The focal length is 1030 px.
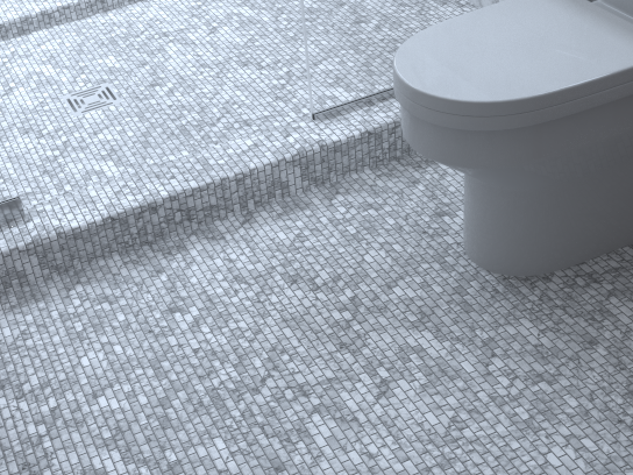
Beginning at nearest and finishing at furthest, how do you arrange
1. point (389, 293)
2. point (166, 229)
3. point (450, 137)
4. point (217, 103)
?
point (450, 137)
point (389, 293)
point (166, 229)
point (217, 103)

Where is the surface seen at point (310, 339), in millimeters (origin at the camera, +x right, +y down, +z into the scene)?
(-13, 198, 2011)

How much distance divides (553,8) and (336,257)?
2.15 ft

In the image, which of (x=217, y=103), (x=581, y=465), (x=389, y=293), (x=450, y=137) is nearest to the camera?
(x=581, y=465)

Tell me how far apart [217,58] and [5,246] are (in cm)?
231

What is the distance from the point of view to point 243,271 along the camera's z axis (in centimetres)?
220

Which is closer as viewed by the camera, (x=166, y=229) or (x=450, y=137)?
(x=450, y=137)

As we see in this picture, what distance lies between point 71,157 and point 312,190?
178 cm

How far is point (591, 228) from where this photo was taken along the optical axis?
210cm

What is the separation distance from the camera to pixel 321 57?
448cm

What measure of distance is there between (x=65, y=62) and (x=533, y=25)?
2722mm

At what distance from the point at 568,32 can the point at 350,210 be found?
0.64m

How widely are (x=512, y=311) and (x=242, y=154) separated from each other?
28.7 inches

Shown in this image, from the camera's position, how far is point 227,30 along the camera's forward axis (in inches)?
176

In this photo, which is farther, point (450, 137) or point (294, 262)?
point (294, 262)

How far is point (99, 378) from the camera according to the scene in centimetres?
196

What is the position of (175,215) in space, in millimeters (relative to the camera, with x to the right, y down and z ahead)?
(-317, -48, 2298)

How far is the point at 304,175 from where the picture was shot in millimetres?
2402

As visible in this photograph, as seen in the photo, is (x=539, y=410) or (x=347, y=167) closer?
(x=539, y=410)

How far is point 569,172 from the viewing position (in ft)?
6.45

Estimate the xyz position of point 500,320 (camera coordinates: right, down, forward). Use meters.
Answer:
(0.35, 0.16, 2.02)

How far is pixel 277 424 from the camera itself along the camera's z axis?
1837 millimetres

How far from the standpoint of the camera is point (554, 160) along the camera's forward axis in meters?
1.89
